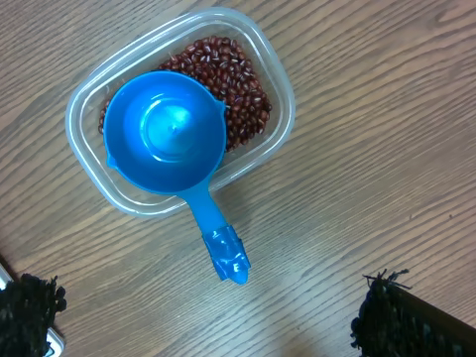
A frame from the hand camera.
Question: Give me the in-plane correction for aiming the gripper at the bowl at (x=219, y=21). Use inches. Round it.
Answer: right by 0 in / up by 3 in

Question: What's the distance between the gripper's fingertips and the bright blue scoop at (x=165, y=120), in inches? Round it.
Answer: 8 in

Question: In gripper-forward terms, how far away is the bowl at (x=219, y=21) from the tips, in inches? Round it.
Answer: 7 in

